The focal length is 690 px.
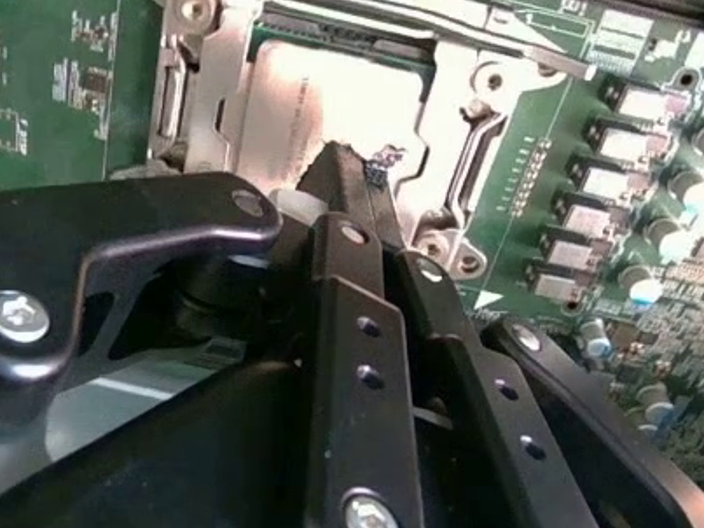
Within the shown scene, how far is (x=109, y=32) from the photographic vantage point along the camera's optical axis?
15.9cm

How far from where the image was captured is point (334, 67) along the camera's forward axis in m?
0.15

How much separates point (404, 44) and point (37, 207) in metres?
0.10

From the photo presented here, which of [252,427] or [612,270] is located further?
[612,270]

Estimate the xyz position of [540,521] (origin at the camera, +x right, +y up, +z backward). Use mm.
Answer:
(19, -27, -75)

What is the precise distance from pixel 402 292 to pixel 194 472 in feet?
0.19

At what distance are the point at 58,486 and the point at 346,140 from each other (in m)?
0.12

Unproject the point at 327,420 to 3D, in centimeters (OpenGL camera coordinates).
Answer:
(-0.3, -1.6, -7.3)

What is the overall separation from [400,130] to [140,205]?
0.08 meters

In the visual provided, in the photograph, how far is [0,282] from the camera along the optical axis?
7.2cm

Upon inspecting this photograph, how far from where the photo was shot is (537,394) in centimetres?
11.1

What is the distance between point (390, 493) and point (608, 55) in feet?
0.42

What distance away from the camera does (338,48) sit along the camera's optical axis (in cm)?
15.5

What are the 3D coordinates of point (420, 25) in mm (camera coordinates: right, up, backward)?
(15, 54, -154)

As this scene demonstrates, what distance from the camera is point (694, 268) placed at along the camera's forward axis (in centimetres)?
19.1

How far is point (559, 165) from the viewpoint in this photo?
0.18 meters

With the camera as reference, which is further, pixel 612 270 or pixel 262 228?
pixel 612 270

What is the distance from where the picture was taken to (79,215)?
0.09 metres

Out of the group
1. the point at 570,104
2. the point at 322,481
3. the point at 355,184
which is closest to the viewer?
the point at 322,481

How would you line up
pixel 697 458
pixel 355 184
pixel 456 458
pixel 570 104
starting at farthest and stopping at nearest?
pixel 697 458 > pixel 570 104 > pixel 355 184 > pixel 456 458

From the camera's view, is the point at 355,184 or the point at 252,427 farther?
the point at 355,184

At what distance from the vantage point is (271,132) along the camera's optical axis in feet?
0.54
